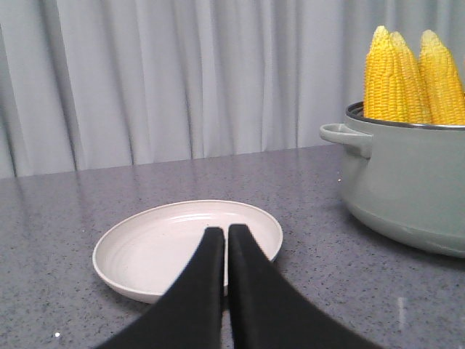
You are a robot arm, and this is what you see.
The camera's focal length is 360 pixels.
Input: Fingertips to the white plate at (x=139, y=257): how far?
Output: 29.3cm
Input: Quick one: is the pot at (x=404, y=169) leftward of the tool tip? (Y/N)
Output: N
Input: Ignoring left-right and up-down, how far ahead of the fingers along the gripper's axis is the pot at (x=404, y=169)?
Output: 20.9cm
